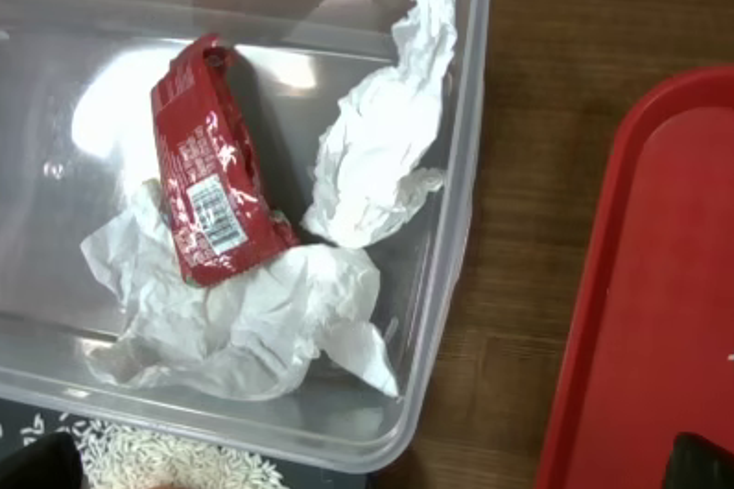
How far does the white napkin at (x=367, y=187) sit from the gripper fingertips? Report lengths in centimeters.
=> Around 17.1 centimeters, I'd say.
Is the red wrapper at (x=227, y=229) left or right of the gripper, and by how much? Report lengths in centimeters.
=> Around 6.6 centimeters left.
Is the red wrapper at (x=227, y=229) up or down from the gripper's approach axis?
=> It's down.
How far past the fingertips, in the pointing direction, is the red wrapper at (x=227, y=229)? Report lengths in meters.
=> 0.170 meters or so.
